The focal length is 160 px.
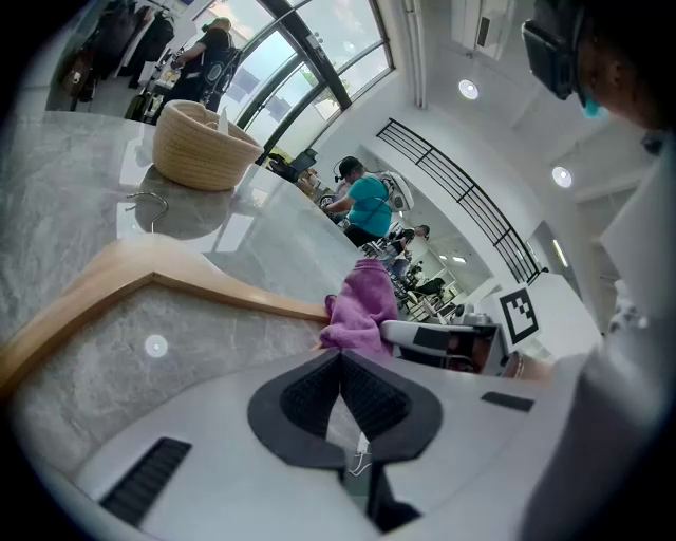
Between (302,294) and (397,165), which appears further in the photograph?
(397,165)

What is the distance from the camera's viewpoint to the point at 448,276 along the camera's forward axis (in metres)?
5.64

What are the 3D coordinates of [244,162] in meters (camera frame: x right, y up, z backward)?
(-0.150, 0.176, -0.210)

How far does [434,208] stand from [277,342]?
491.8cm

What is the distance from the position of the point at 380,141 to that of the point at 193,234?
17.890 feet

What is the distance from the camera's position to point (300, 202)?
1.850 feet

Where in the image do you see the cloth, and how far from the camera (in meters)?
(359,310), 0.200 meters

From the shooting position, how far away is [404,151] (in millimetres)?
3705

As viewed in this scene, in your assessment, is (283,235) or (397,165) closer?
(283,235)

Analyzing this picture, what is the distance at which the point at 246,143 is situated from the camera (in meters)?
0.18

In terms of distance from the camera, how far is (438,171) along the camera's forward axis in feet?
11.48

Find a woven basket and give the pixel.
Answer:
(202, 149)

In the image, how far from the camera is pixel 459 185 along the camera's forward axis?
3366 mm

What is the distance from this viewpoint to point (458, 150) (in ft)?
10.43

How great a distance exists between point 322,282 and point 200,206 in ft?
0.72

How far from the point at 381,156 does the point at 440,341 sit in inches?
200.56

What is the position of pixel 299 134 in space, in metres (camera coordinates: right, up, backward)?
(-0.850, 3.105, -2.965)

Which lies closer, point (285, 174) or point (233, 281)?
point (233, 281)

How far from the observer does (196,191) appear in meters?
0.17
